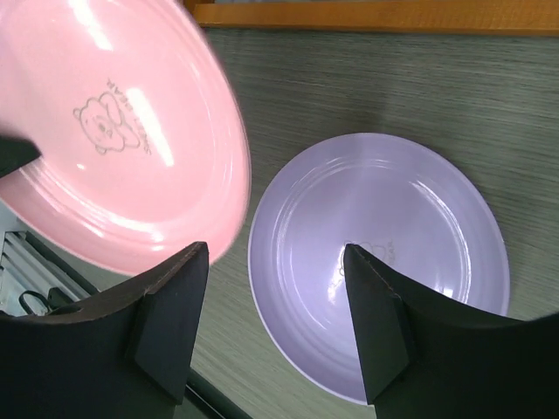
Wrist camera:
Question: To tow the lilac plate at (393,209) toward the nearer side edge of the picture, do you pull it right?
Answer: Yes.

Question: If a pan meant to centre the pink plate at (113,131) went the wrong way, which edge of the view would the pink plate at (113,131) drift toward, left or right?
Answer: Left.

